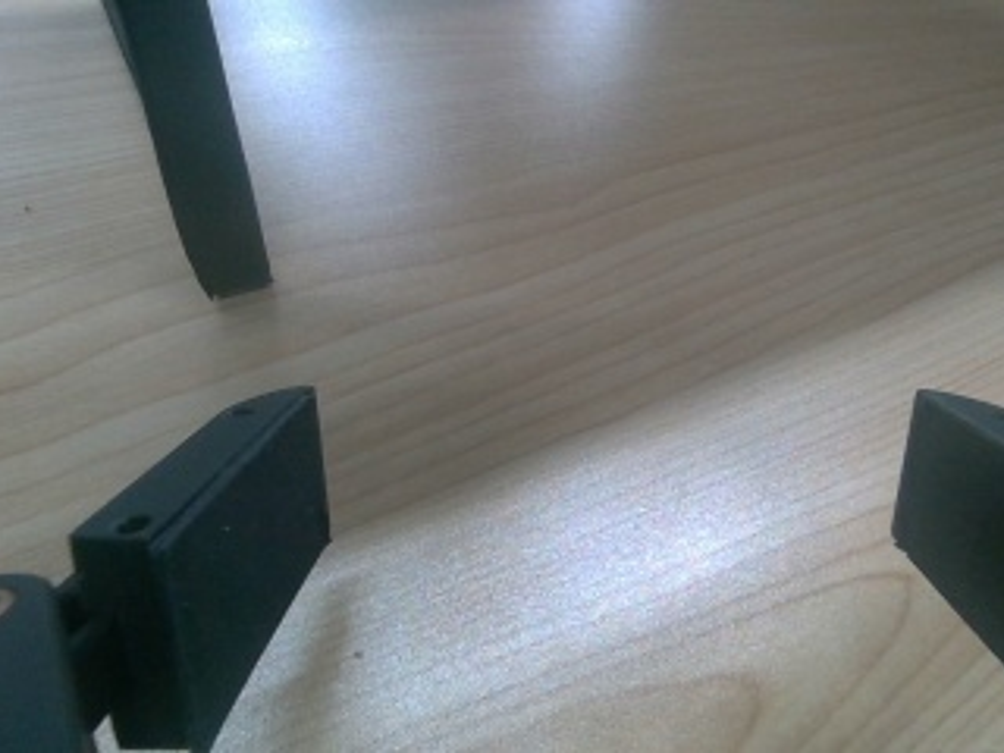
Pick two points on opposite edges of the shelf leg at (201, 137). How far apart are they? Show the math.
Real span ≈ 1.4 cm
Endpoints: (155, 153), (235, 127)
Span in the image = √((235 - 155)² + (153 - 127)²) = 84 px
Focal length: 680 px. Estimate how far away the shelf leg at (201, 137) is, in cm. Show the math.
Distance = focal length · real span / span in the image = 680 · 1.4 / 84 = 11.3 cm
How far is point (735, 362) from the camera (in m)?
0.158
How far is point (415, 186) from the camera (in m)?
0.185
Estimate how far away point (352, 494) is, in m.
0.124
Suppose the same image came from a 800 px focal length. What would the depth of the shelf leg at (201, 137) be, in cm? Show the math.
Distance = focal length · real span / span in the image = 800 · 1.4 / 84 = 13.3 cm
